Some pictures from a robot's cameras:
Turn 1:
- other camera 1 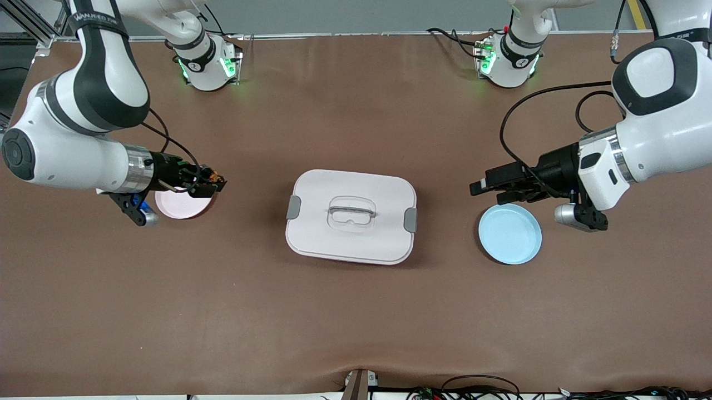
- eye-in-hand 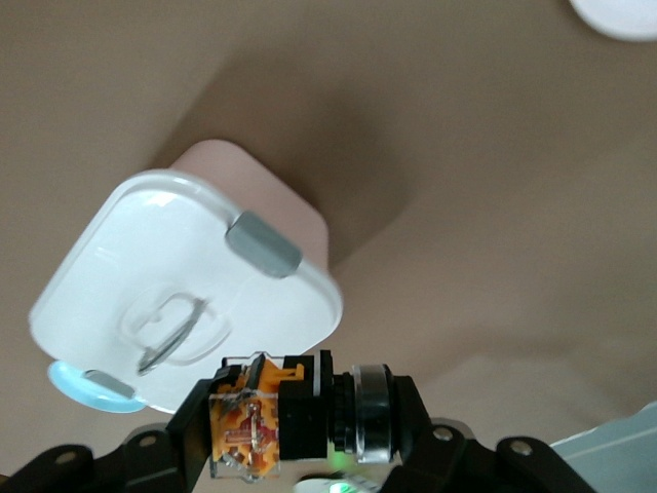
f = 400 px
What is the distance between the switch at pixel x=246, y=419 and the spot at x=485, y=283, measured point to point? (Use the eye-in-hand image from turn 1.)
0.471 m or so.
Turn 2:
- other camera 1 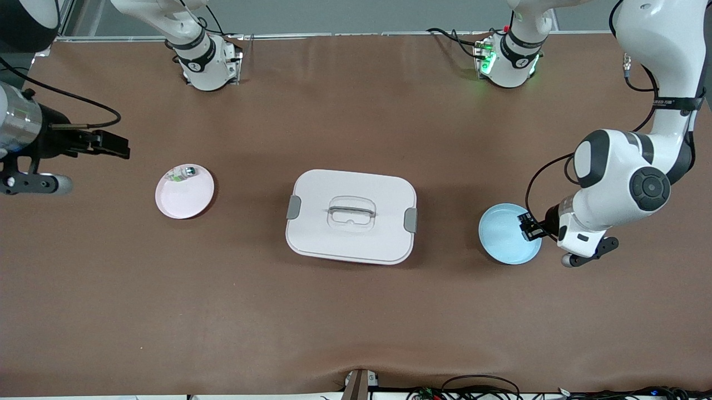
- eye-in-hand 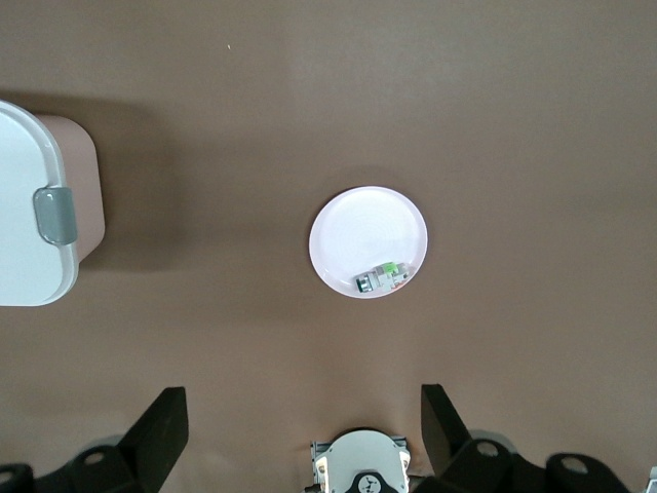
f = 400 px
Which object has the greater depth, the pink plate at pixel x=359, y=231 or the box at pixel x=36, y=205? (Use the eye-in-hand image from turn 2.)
The more distant is the pink plate.
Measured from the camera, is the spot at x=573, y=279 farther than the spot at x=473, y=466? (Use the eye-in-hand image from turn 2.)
yep
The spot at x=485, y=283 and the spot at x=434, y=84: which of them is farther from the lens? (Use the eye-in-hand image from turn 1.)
The spot at x=485, y=283 is the more distant one.
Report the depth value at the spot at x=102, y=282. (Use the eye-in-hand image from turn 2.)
I'd say 0.636 m.
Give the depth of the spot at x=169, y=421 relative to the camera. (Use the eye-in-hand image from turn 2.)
That's 0.132 m.
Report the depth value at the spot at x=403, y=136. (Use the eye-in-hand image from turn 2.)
Depth: 0.578 m.
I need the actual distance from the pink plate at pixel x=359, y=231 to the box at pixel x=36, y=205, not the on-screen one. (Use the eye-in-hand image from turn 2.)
The distance is about 0.416 m.
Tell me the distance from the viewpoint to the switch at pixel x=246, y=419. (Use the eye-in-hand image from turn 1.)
Approximately 0.133 m.
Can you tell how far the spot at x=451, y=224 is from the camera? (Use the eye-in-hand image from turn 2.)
It's 0.629 m away.
